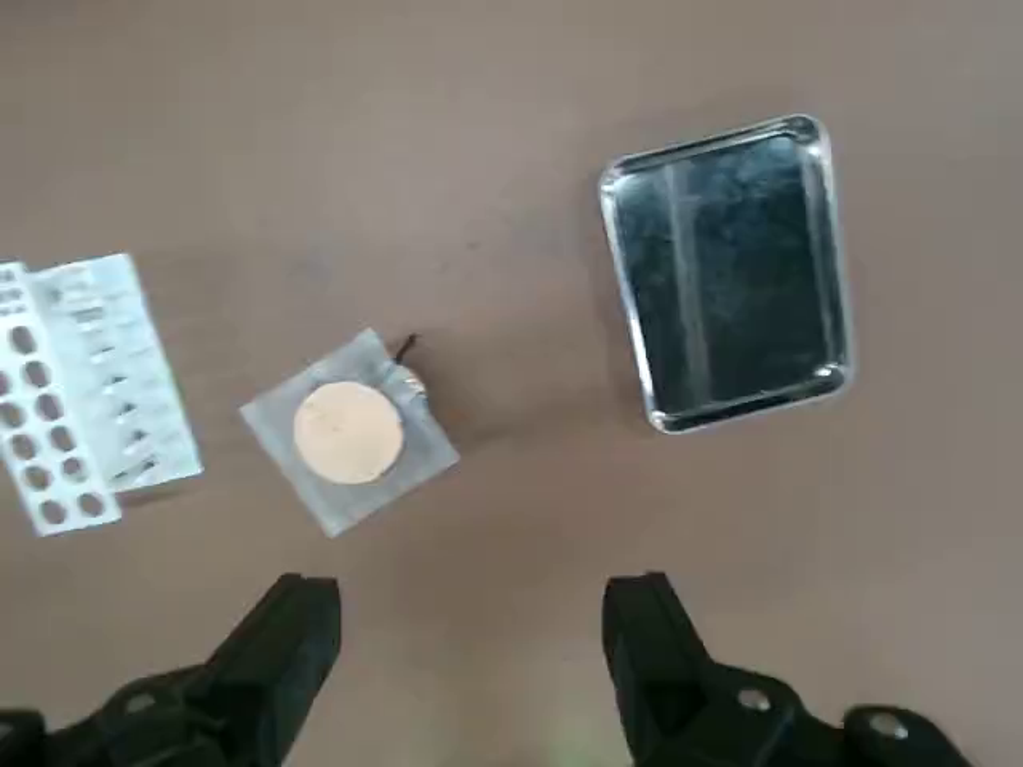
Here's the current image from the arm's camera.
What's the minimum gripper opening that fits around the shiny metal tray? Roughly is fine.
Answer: about 8 in
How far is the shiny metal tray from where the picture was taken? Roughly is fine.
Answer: about 23 in
